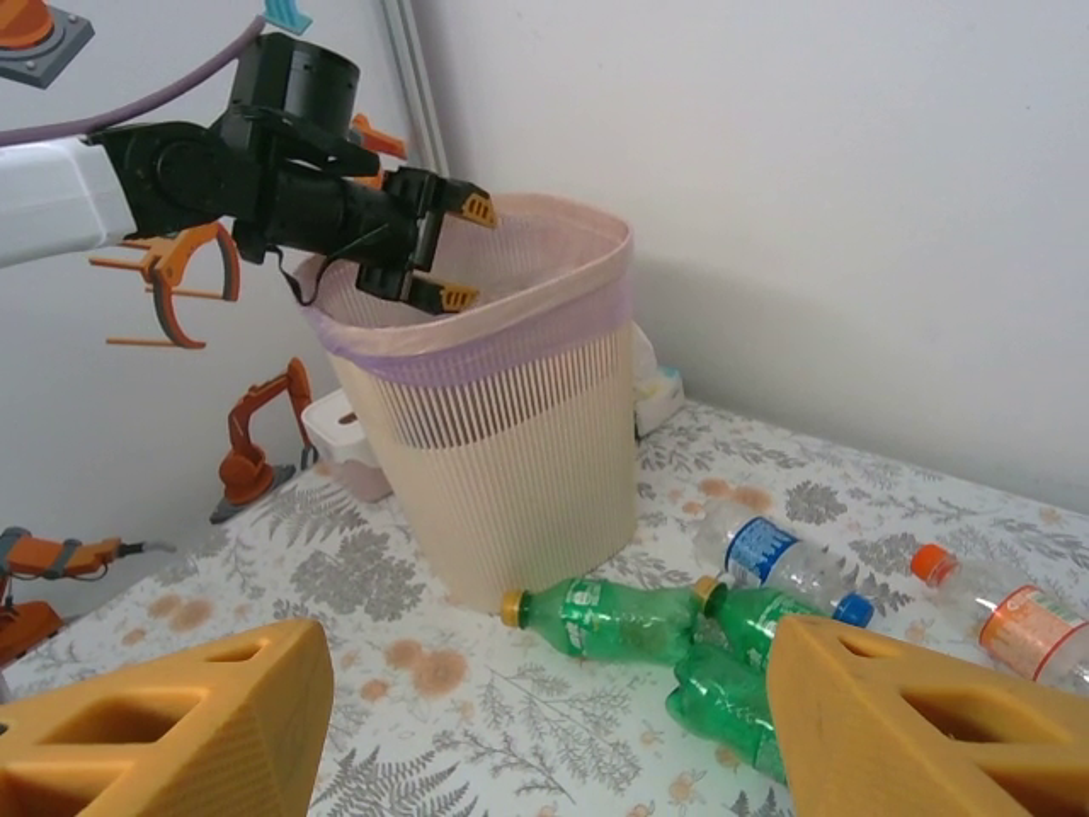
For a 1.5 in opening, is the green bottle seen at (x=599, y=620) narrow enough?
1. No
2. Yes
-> 1
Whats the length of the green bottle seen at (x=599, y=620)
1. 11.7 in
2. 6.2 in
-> 2
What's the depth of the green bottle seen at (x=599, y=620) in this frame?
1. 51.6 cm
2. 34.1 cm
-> 1
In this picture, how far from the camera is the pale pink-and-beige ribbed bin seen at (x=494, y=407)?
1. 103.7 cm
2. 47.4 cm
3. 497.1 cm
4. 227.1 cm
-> 2
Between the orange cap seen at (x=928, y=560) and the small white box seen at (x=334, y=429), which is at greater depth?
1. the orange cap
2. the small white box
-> 2
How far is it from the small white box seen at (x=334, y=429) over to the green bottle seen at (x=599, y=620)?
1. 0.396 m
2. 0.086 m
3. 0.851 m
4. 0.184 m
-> 1
